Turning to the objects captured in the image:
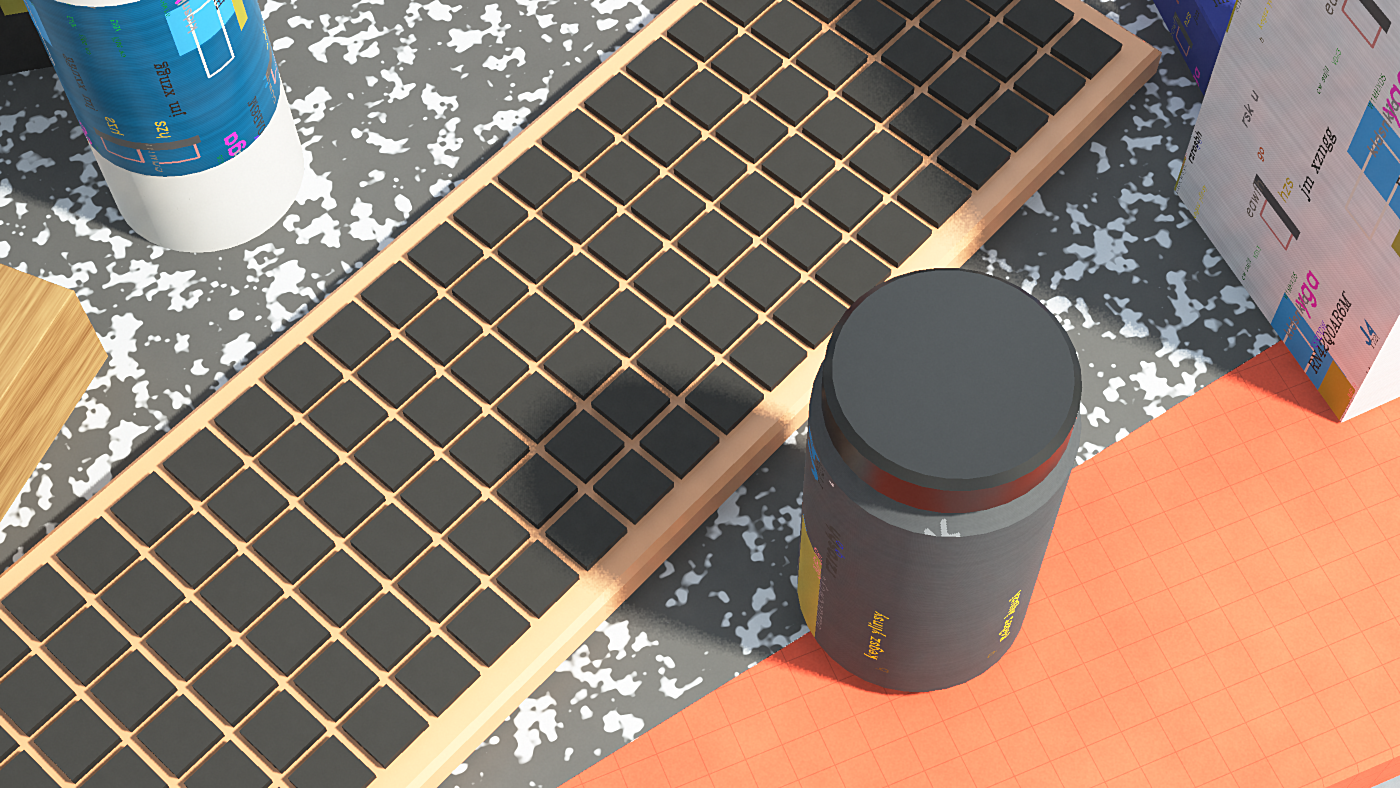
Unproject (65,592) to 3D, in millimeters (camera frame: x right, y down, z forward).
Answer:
(-172, 54, 553)

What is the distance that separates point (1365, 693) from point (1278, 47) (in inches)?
6.94

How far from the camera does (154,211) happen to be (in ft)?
2.004

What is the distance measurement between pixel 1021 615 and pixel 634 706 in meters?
0.107

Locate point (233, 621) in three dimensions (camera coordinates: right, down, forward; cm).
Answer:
(-12.6, 6.1, 54.8)

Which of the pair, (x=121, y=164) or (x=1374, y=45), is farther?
(x=121, y=164)

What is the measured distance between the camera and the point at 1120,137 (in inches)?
25.41

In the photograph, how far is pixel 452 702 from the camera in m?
0.538

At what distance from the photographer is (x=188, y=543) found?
56.0 cm

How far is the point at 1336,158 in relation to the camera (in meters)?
0.540

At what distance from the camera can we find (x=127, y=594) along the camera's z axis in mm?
552

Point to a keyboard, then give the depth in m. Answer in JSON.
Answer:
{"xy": [530, 394], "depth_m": 0.582}

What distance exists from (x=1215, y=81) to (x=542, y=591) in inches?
9.48

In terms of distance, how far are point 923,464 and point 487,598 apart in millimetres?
152

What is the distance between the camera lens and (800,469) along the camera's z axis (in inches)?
23.15

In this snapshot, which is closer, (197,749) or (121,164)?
(197,749)

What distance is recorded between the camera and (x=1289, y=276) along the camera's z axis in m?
0.588

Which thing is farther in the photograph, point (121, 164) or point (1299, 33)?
point (121, 164)
